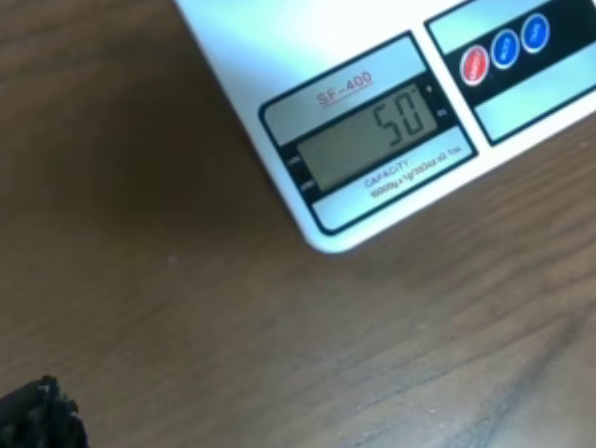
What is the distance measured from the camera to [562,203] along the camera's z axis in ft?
0.843

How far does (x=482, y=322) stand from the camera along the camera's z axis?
0.824 feet

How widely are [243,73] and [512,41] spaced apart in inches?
4.17

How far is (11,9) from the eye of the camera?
27.5 centimetres

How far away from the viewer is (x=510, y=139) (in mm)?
246

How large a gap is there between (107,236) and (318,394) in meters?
0.101

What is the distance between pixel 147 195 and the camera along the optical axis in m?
0.262

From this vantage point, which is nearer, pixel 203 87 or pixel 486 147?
pixel 486 147

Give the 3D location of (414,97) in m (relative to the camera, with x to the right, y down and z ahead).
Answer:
(0.045, -0.049, 0.246)

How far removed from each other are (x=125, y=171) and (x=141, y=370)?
0.252 ft

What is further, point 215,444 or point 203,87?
point 203,87

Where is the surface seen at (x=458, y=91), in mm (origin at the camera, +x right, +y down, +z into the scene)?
(62, -51, 246)

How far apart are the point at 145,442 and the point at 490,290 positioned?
0.142 meters

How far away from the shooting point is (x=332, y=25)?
0.807 feet

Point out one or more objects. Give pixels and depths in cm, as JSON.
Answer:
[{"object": "display", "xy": [378, 137], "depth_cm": 24.4}]

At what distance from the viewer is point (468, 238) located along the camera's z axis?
25.6cm

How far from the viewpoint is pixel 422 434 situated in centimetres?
24.6
